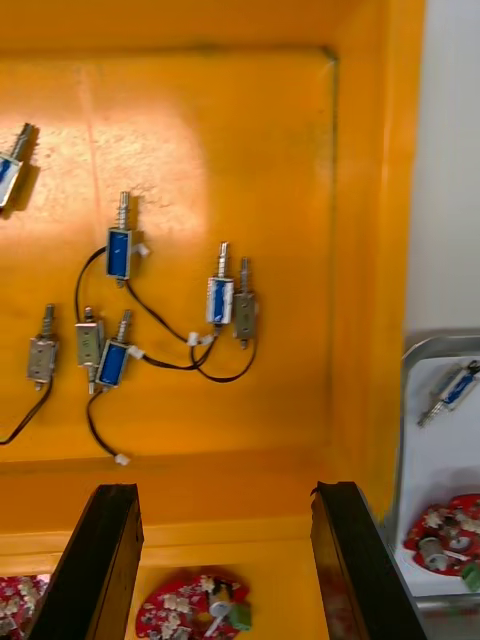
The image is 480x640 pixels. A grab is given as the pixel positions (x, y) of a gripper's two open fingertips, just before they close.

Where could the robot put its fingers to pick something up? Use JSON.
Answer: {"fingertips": [[191, 288], [270, 288]]}

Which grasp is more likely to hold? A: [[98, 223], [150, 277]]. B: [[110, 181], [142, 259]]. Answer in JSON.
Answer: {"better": "A", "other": "finger_hits_object"}

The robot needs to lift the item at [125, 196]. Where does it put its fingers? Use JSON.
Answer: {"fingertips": [[94, 236], [162, 245]]}

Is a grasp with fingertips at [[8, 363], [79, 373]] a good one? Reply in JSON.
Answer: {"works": true}

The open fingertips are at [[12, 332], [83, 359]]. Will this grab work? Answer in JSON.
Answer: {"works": false, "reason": "blocked"}

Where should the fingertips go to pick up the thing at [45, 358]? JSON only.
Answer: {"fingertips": [[23, 343], [69, 360]]}

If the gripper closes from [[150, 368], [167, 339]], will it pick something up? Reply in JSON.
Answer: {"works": true}

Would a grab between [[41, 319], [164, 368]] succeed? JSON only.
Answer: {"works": false, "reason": "finger_hits_object"}

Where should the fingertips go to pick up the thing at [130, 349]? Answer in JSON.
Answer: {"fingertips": [[120, 400], [139, 325]]}

